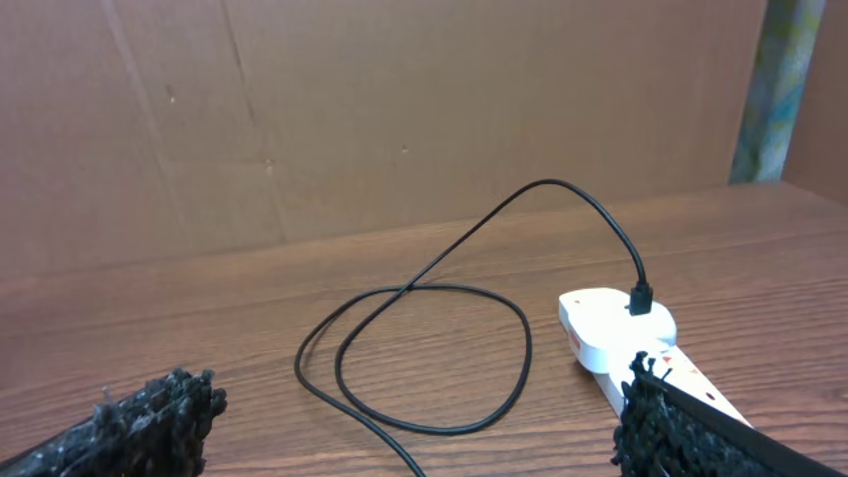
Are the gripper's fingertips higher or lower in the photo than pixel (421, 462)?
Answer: Higher
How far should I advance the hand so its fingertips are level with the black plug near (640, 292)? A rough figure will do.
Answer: Approx. 7 in
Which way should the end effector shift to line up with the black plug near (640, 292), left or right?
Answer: Right
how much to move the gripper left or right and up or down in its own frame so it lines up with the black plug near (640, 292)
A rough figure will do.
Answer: Right: 6 in and down: 3 in
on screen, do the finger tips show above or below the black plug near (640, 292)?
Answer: Below
